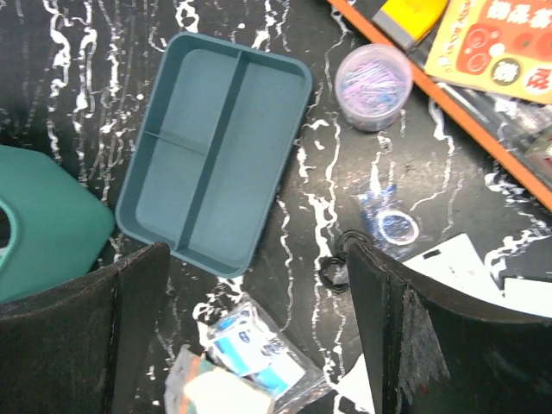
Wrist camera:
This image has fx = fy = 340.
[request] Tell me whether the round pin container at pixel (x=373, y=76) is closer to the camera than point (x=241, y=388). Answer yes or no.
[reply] Yes.
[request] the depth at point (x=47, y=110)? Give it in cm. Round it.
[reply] 41 cm.
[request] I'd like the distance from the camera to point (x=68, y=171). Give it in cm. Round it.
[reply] 40 cm.
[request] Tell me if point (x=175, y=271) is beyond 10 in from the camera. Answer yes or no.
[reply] Yes.
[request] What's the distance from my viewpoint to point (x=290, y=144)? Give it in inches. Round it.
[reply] 12 in.
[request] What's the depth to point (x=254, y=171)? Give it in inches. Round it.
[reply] 14 in.
